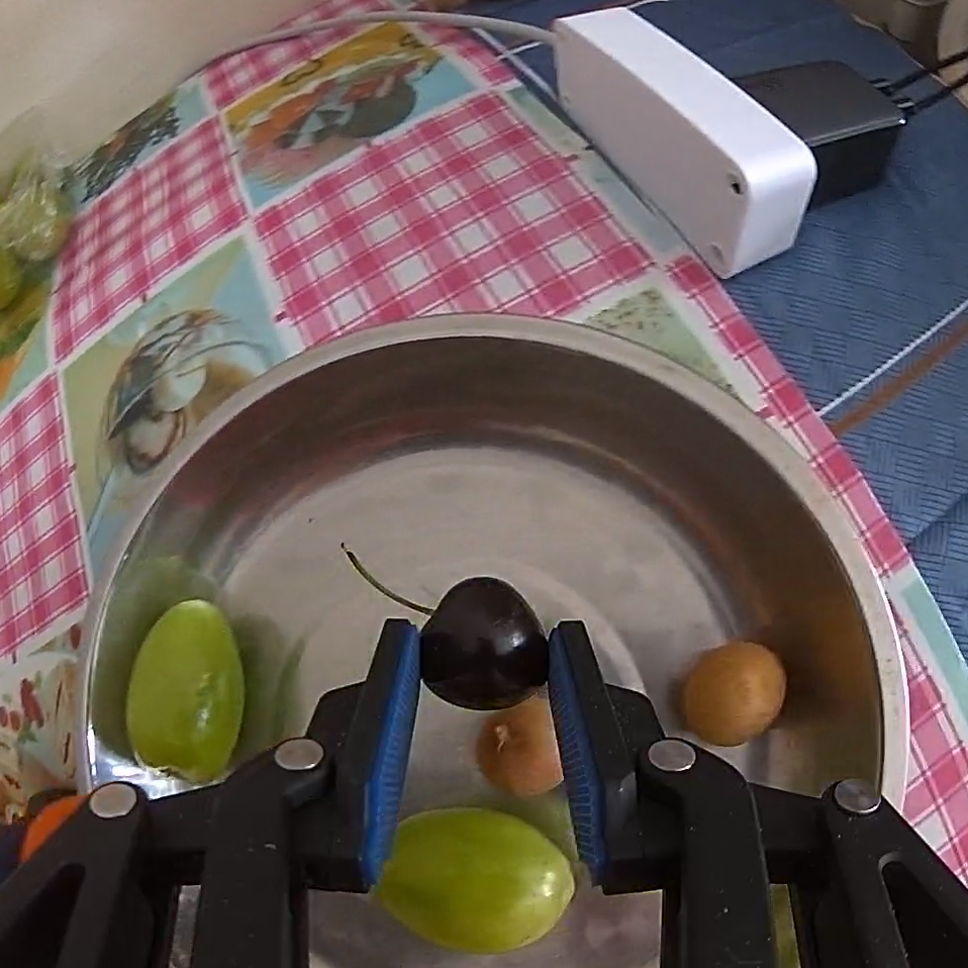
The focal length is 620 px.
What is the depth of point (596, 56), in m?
0.183
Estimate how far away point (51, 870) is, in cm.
5.1
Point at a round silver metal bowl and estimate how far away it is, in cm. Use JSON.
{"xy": [563, 461], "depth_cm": 17.9}
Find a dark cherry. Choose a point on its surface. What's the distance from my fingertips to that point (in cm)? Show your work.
Where the fingertips would meet: at (481, 643), depth ≈ 12.9 cm
Dark cherry: at (484, 648), depth ≈ 12.0 cm
Ahead = object depth − fingertip depth = 12.0 − 12.9 = -0.9 cm
Right of the fingertips ≈ 0.1 cm
Down from the fingertips ≈ -0.2 cm
Straight-line distance = √(ahead² + right² + down²) = √((-0.9)² + 0.1² + (-0.2)²) = 0.9 cm
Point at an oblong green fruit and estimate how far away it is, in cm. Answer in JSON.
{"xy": [473, 876], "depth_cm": 12.2}
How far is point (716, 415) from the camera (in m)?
0.143
